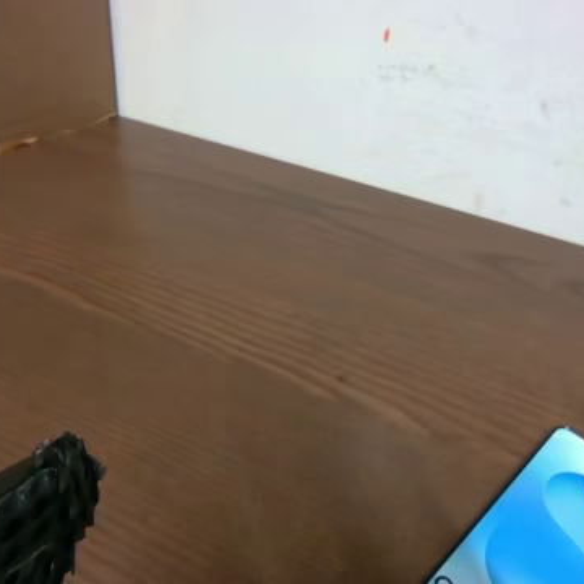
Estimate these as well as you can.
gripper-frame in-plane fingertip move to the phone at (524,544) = 3.6 in to the right / 6.2 in down.
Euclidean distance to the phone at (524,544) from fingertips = 8.4 in.
